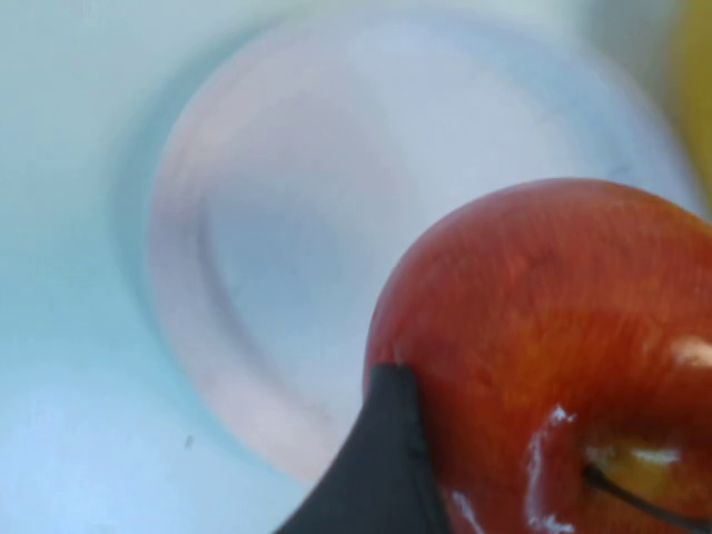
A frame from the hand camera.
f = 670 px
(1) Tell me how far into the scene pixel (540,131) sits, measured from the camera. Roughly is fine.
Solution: Approximately 22 centimetres.
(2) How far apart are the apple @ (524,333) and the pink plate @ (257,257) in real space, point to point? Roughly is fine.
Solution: Around 16 centimetres, point to point.
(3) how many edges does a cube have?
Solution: 12 edges
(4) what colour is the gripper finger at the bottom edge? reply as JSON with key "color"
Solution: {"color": "black"}
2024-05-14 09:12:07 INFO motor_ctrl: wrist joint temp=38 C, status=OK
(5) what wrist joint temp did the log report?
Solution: 38 C
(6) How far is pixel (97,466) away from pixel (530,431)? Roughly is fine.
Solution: The distance is about 24 centimetres.
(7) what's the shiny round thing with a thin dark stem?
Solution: a red apple
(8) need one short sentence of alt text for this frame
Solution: A shiny red apple in front of a blurry, pale round plate.
